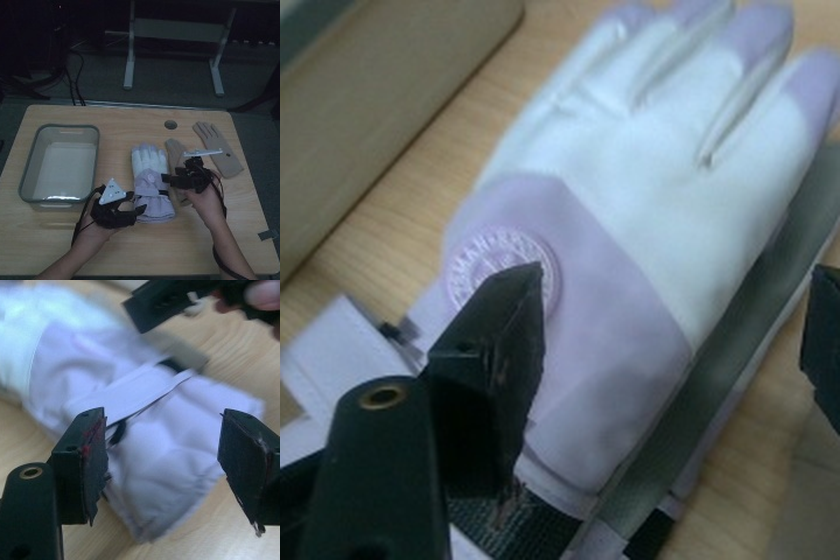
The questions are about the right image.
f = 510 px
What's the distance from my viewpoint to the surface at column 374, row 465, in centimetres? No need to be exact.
6 cm
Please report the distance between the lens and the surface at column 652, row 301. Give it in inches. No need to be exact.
5 in
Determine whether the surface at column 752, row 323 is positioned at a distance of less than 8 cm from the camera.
no
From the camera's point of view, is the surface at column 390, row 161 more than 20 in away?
no
